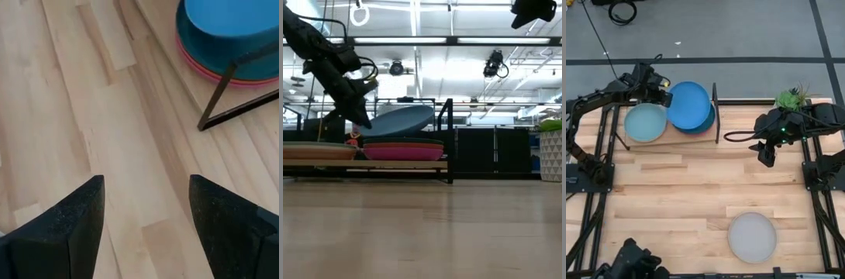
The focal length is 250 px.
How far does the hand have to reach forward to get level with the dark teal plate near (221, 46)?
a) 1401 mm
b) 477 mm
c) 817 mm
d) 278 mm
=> d) 278 mm
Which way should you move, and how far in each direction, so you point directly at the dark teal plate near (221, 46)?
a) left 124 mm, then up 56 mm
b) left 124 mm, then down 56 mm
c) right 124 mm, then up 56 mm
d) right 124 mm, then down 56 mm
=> c) right 124 mm, then up 56 mm
